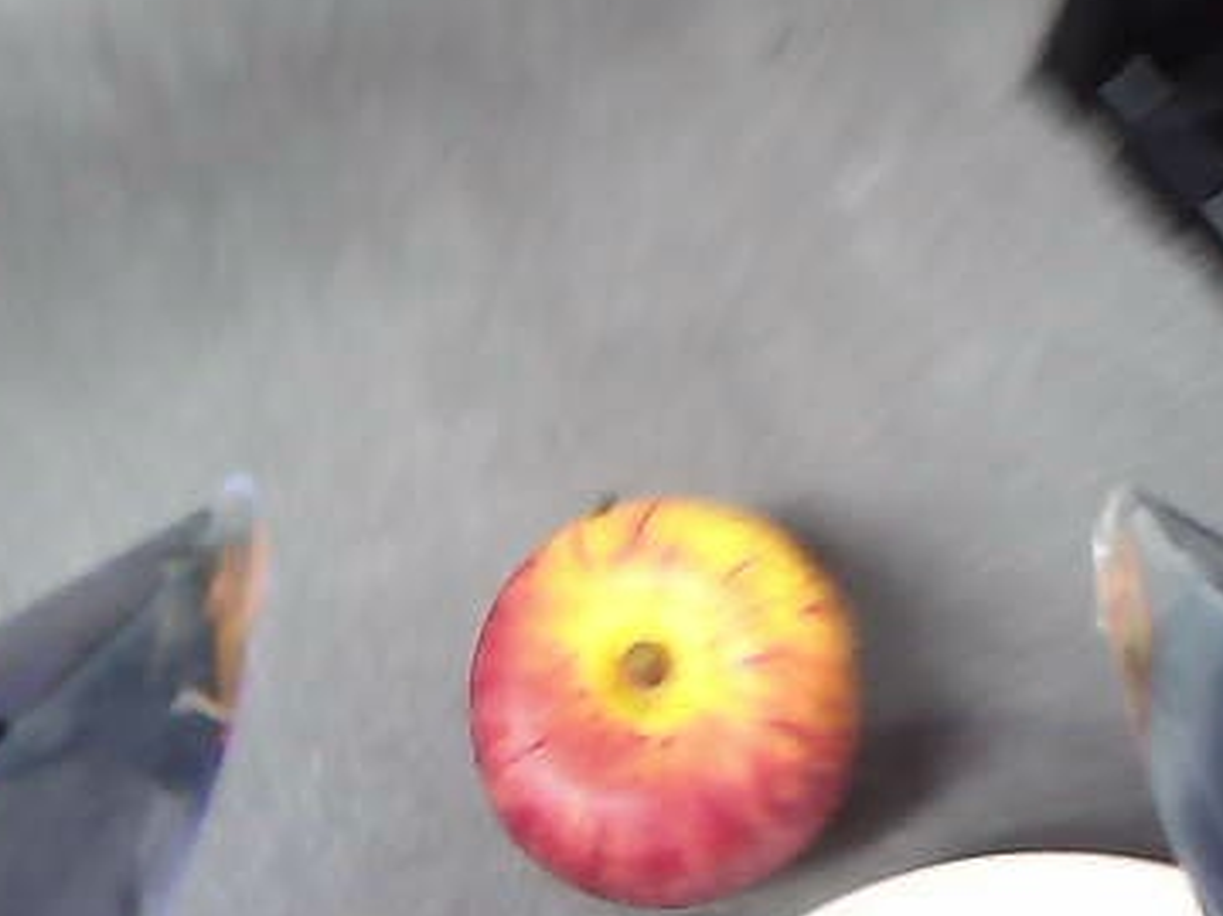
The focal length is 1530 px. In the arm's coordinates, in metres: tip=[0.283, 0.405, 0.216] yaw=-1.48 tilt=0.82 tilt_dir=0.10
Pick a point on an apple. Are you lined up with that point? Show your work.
Apple: pixel (662, 696)
Spot straight below the gripper: (678, 741)
Gap right in the picture ≈ -0.002 m
Gap up in the picture ≈ 0.006 m
Picture right, in the arm's axes = (cos(yaw), sin(yaw)) = (cos(-1.48), sin(-1.48)) = (0.091, -0.996)
Picture up, in the arm's axes = (-sin(yaw), cos(yaw)) = (0.996, 0.091)
Move = gap right × picture right + gap up × picture up = -0.002 × (0.091, -0.996) + 0.006 × (0.996, 0.091) = (0.006, 0.003) m
New position = tip + move = (0.283, 0.405) + (0.006, 0.003) = (0.289, 0.408) m
Distance to move = √(0.006² + 0.003²) = 0.007 m
Lined up (within 0.02 m)? 0.007 < 0.02, so yes
